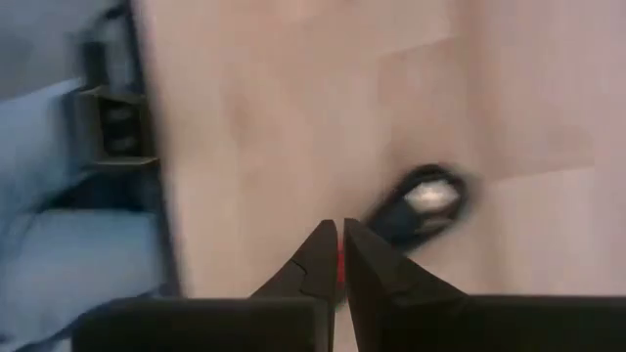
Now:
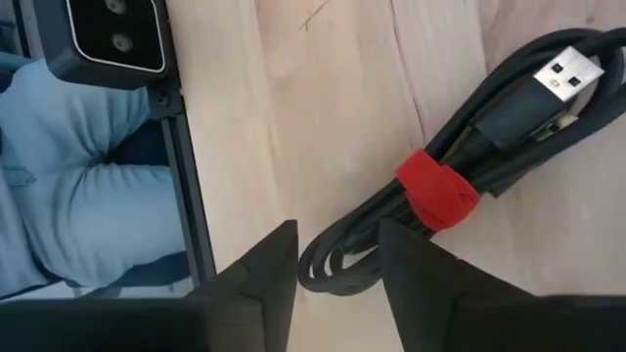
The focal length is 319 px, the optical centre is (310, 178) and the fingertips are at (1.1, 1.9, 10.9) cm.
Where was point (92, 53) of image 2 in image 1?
[99, 156]
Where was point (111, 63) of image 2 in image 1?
[111, 162]
